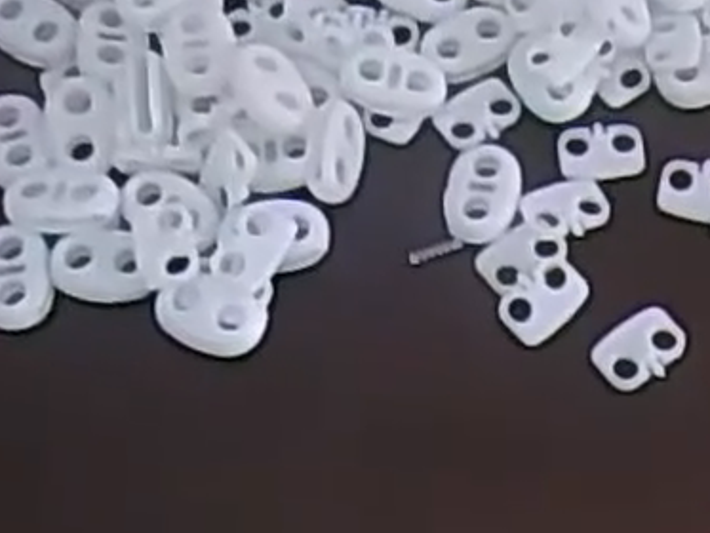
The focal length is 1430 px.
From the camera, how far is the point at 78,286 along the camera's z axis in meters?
0.302

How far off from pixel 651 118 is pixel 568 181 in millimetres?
25

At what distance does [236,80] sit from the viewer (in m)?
0.308

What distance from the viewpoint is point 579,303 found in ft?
0.956

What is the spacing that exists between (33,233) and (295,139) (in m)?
0.056

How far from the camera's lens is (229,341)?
29.4 centimetres

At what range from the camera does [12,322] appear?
30.1cm

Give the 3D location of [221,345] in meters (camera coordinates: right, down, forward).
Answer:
(-0.026, 0.016, 0.294)

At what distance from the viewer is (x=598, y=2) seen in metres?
0.313

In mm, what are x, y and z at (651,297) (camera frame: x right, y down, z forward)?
(61, 6, 290)

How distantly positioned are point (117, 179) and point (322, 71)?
0.159ft

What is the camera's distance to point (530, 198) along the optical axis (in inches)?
11.86

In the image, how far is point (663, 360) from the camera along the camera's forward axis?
0.933 feet

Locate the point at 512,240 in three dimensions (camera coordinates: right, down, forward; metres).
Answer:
(0.033, -0.005, 0.298)

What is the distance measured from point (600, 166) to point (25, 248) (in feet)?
0.391

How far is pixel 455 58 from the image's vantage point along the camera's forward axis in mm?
318

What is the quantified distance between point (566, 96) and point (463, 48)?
0.026m

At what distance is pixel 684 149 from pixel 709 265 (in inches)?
1.11
